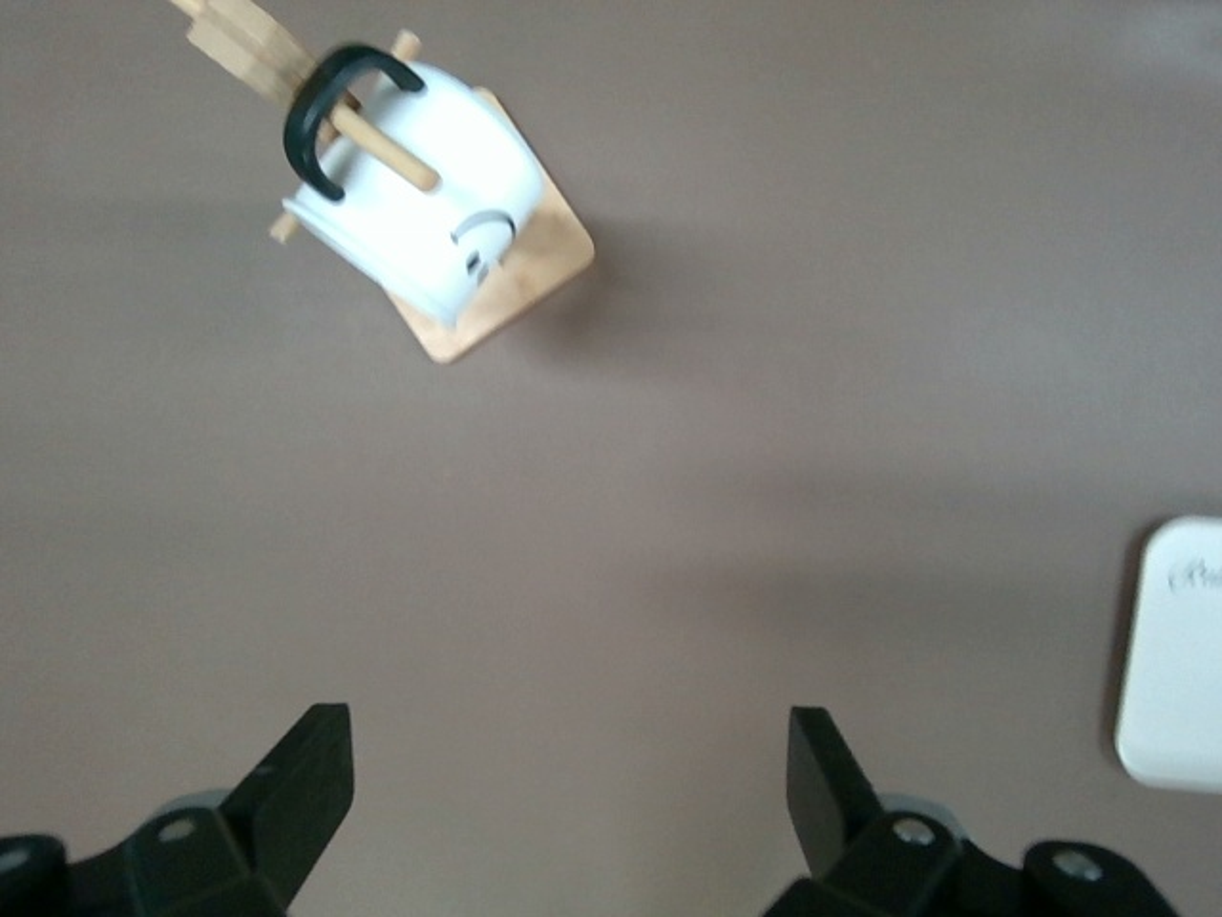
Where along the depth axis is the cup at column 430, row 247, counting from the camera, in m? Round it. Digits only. 0.32
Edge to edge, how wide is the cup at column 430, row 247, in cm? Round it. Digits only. 11
